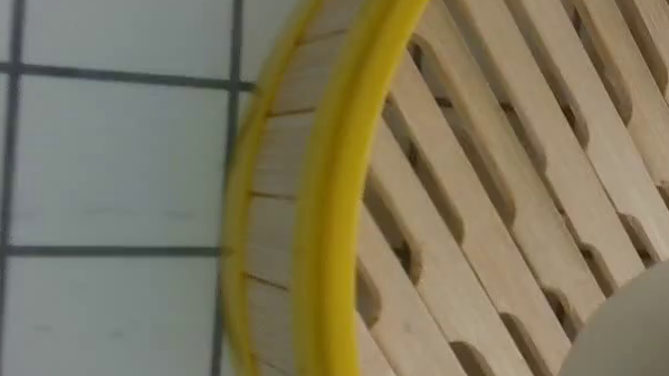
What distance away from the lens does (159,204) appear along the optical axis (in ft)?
0.771

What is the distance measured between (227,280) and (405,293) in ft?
0.137

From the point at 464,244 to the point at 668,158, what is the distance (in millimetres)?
63

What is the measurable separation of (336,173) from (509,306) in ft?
0.240

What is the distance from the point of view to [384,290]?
0.222 metres

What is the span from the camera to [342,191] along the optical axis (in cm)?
18.2

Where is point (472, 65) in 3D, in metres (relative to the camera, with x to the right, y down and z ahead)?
(0.032, -0.029, 0.234)

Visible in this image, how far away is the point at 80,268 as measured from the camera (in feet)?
0.752

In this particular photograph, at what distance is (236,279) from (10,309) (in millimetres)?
48

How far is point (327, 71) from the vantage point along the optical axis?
0.649 feet

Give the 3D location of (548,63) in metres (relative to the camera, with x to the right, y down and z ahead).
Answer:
(0.052, -0.030, 0.242)

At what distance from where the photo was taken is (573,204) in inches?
9.54

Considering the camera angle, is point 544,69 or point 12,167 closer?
point 12,167

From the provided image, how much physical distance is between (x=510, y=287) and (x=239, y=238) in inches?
2.54

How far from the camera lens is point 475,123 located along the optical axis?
0.767ft

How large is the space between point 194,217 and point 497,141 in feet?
0.240

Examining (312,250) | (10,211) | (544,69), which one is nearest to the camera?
(312,250)

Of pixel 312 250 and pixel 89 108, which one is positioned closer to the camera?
pixel 312 250

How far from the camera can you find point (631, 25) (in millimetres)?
254

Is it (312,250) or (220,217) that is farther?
(220,217)

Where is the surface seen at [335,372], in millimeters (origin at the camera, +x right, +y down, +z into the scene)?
(0, 33, 183)

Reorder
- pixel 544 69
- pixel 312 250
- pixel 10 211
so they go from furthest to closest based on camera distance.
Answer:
1. pixel 544 69
2. pixel 10 211
3. pixel 312 250

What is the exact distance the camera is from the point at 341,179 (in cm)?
18.2
